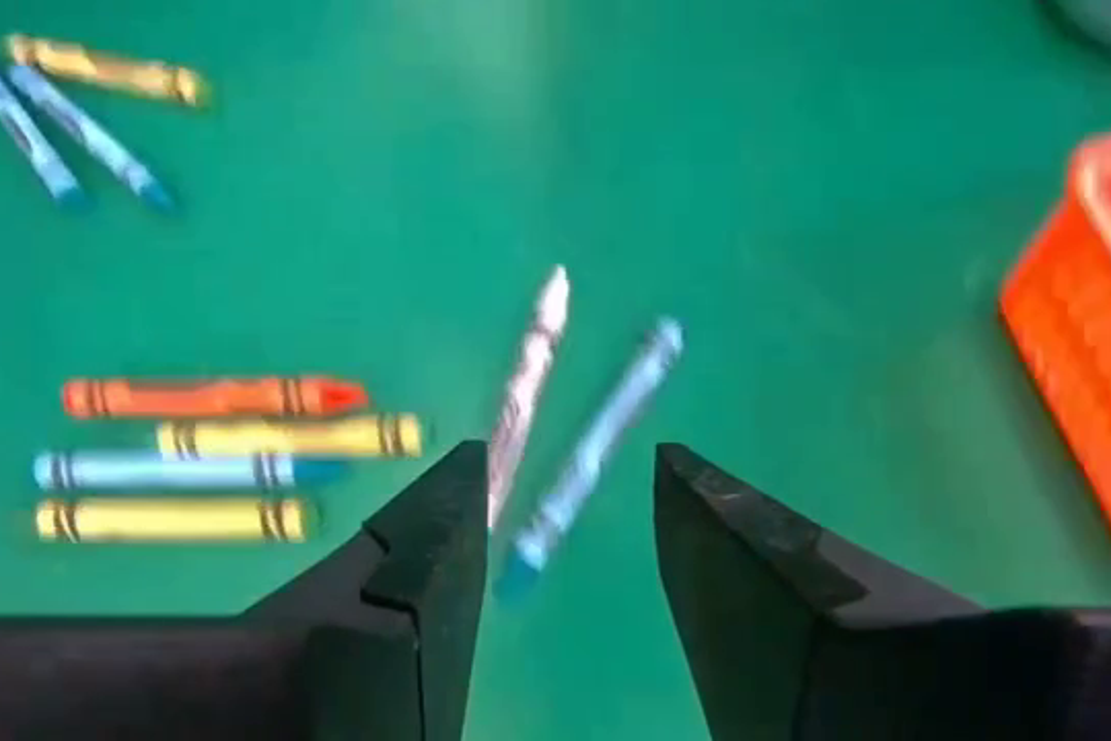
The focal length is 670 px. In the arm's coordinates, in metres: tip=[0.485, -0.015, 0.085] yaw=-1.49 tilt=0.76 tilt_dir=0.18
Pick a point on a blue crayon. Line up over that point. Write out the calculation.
Blue crayon: pixel (585, 447)
Going straight down, the gripper lands at: (590, 548)
Offset right in the picture: about -0.001 m
Offset up in the picture: about 0.025 m
Picture right, in the arm's axes = (cos(yaw), sin(yaw)) = (cos(-1.49), sin(-1.49)) = (0.081, -0.997)
Picture up, in the arm's axes = (-sin(yaw), cos(yaw)) = (0.997, 0.081)
Move = offset right * picture right + offset up * picture up = -0.001 * (0.081, -0.997) + 0.025 * (0.997, 0.081) = (0.025, 0.003) m
Target = tip + move = (0.485, -0.015) + (0.025, 0.003) = (0.510, -0.012) m
Distance to move = sqrt(0.025^2 + 0.003^2) = 0.025 m
Already lined up (within 0.02 m)? 0.025 >= 0.02, so no
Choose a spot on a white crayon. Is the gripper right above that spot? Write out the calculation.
White crayon: pixel (525, 396)
Going straight down, the gripper lands at: (590, 548)
Offset right in the picture: about -0.017 m
Offset up in the picture: about 0.040 m
Picture right, in the arm's axes = (cos(yaw), sin(yaw)) = (cos(-1.49), sin(-1.49)) = (0.081, -0.997)
Picture up, in the arm's axes = (-sin(yaw), cos(yaw)) = (0.997, 0.081)
Move = offset right * picture right + offset up * picture up = -0.017 * (0.081, -0.997) + 0.040 * (0.997, 0.081) = (0.039, 0.020) m
Target = tip + move = (0.485, -0.015) + (0.039, 0.020) = (0.524, 0.005) m
Distance to move = sqrt(0.039^2 + 0.020^2) = 0.044 m
Lined up (within 0.02 m)? 0.044 >= 0.02, so no
